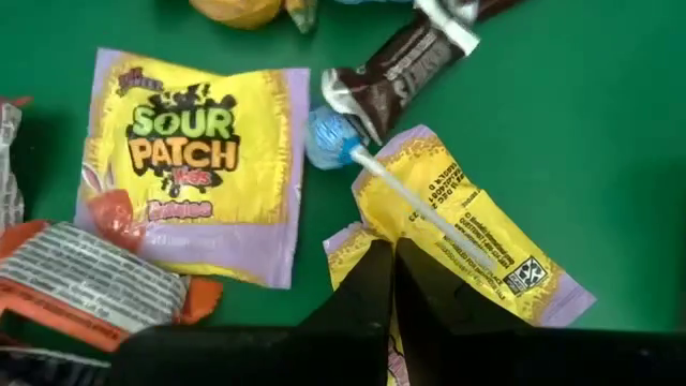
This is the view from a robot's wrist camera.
[request] Against the Sour Patch packet at (195, 173), is the brown bar at (397, 73) positioned right or left in this shot?
[reply] Right.
[request] In the wrist camera image, does the Sour Patch packet at (195, 173) need to be moved right or left to be at the yellow packet at (456, 219)?
[reply] Right.
[request] Relative to the brown bar at (397, 73), is the blue lollipop at (329, 136) up or down in the image?
[reply] Down.
[request] In the frame, is the blue lollipop at (329, 136) to the right or to the left of the yellow packet at (456, 219)?
[reply] Left.
